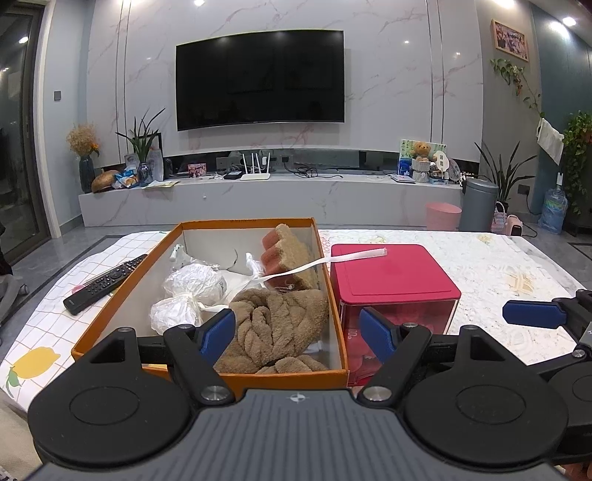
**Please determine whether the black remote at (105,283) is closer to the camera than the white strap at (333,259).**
Nope

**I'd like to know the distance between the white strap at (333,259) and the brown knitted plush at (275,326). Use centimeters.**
Approximately 9.0 cm

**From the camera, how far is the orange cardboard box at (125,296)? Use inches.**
Approximately 9.7 in

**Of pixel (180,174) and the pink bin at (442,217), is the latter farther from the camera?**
Nope

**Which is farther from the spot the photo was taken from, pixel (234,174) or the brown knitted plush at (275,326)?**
Pixel (234,174)

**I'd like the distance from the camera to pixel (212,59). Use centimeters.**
Approximately 147.8 cm

